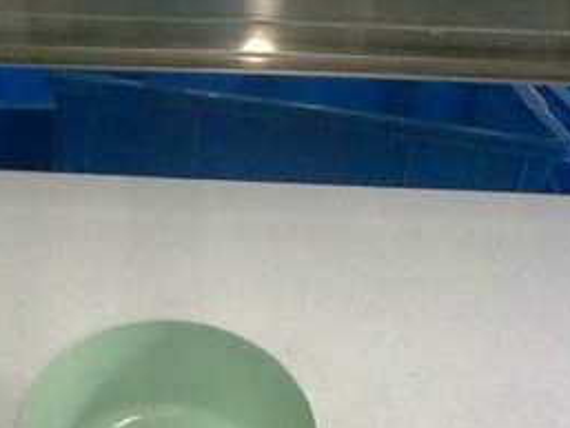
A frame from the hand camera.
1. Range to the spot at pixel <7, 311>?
Around 465mm.
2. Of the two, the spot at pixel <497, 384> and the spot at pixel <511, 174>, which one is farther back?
the spot at pixel <511, 174>
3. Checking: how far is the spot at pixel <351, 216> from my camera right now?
Somewhere near 578mm.
